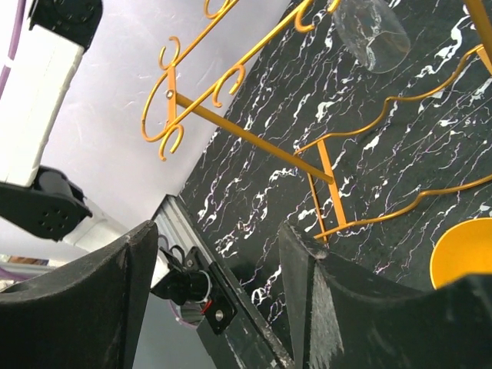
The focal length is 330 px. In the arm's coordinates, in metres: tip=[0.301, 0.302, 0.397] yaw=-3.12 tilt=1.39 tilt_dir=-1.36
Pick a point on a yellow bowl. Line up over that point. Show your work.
Yellow bowl: pixel (488, 245)
Spot straight below the gripper: (454, 295)
Error right in the picture ≈ 0.063 m
Error up in the picture ≈ 0.027 m
Picture right, in the arm's axes = (cos(yaw), sin(yaw)) = (cos(-3.12), sin(-3.12)) = (-1.000, -0.022)
Picture up, in the arm's axes = (-sin(yaw), cos(yaw)) = (0.022, -1.000)
Move = error right × picture right + error up × picture up = 0.063 × (-1.000, -0.022) + 0.027 × (0.022, -1.000) = (-0.062, -0.028) m
Target = tip + move = (0.301, 0.302) + (-0.062, -0.028) = (0.239, 0.274) m
Length of the move = √((-0.062)² + (-0.028)²) = 0.068 m
Lined up before moving (within 0.02 m)? 0.068 ≥ 0.02, so no
